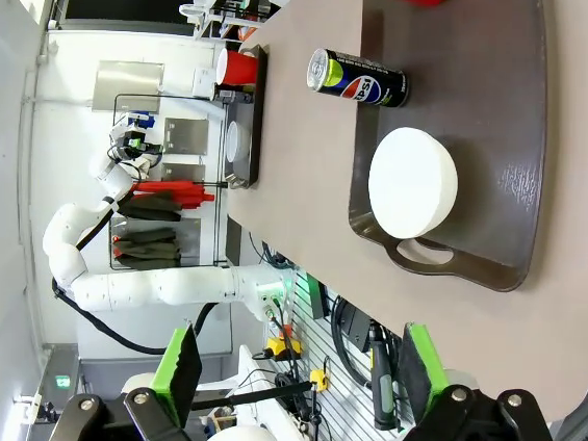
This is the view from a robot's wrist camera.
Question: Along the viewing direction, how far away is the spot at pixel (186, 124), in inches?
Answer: 153.9 in.

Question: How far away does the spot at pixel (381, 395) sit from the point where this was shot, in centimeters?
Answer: 64.6 cm.

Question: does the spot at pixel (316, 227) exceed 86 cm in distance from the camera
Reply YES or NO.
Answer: NO.

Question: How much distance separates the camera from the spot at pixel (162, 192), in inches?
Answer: 153.5 in.

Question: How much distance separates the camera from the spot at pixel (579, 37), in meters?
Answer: 0.224 m.

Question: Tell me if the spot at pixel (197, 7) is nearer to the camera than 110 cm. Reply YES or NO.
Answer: NO.

